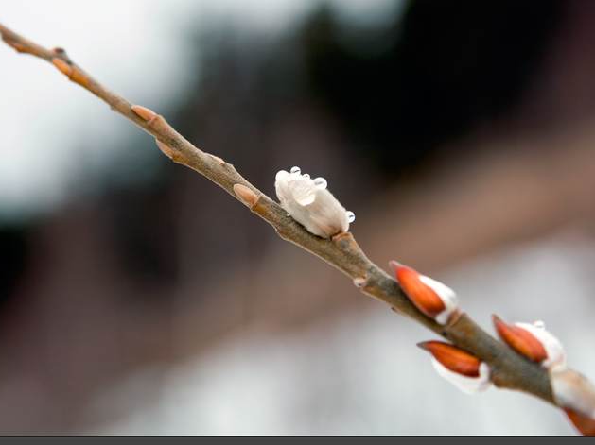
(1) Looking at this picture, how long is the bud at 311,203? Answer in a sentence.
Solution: I'd put the bud at 311,203 at 0.5 in.
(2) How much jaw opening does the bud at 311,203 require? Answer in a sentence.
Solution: It measures about 0.3 in.
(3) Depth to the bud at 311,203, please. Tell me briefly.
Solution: Somewhere near 3.8 in.
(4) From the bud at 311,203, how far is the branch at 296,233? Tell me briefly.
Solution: Best guess: 0.2 in.
